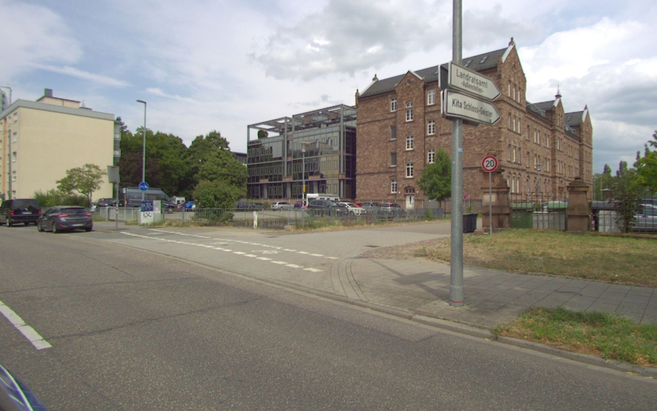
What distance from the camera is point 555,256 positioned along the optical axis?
9834mm

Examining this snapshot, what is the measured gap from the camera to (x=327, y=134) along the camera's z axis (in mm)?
65408

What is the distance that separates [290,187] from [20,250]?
60.2 meters

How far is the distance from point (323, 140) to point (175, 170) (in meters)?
27.7

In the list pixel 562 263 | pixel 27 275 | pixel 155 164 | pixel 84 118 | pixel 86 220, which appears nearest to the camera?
pixel 27 275

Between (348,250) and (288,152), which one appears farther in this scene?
(288,152)

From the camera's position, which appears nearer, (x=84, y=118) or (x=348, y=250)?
(x=348, y=250)

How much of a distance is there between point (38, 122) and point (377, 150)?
49.9 m

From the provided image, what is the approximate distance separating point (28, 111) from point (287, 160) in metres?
39.5

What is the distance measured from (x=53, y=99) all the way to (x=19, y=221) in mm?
45054

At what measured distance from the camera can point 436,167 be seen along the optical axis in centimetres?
4327

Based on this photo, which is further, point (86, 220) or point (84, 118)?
point (84, 118)

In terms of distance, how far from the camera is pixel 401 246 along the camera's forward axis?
1446 centimetres

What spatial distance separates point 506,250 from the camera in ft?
37.4

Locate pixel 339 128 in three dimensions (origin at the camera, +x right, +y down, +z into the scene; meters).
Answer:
(1.91, -12.16, 64.10)

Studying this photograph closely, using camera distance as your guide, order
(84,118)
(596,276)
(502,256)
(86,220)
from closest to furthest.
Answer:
(596,276)
(502,256)
(86,220)
(84,118)

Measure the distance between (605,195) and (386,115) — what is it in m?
45.1

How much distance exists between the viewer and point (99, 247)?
1373 cm

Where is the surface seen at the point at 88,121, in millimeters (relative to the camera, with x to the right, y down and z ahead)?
(-38023, -12965, 63262)

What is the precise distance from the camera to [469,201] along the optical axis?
1766 inches

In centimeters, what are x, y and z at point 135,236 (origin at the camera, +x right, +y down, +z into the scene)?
(-917, 145, 1915)

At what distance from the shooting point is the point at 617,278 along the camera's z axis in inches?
281

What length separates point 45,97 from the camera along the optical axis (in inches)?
2475
